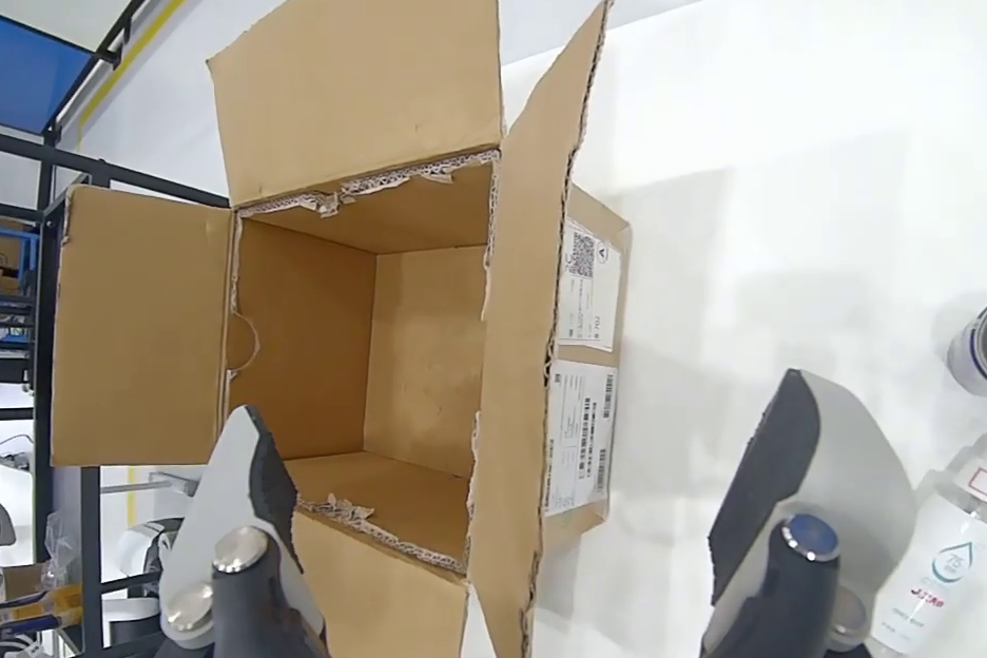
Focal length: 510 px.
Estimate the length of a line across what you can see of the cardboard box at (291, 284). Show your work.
True size ≈ 43.1 cm
Endpoints: (60, 265), (619, 311)
Size in the image = sqrt((619 - 60)^2 + (311 - 265)^2) = 561 px
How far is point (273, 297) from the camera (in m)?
0.468
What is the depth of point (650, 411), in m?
0.382
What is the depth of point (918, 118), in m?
0.284
